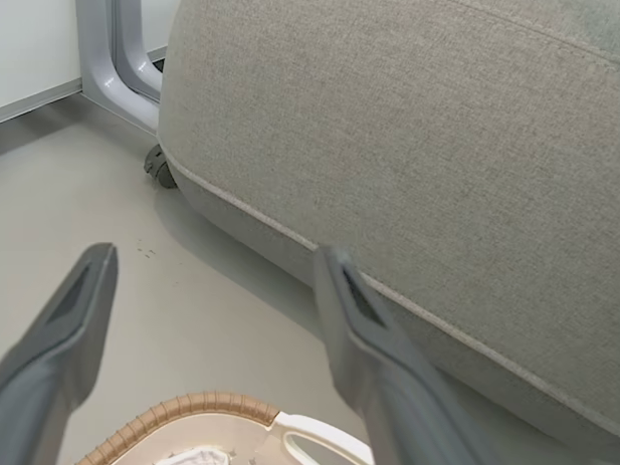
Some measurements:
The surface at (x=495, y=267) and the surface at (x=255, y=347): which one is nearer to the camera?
The surface at (x=495, y=267) sits closer.

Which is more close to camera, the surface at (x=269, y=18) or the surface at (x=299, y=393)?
The surface at (x=269, y=18) is closer to the camera.

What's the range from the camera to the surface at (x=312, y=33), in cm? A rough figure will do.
Somewhere near 39 cm.

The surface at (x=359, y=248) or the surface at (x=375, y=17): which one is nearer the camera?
The nearer one is the surface at (x=375, y=17).

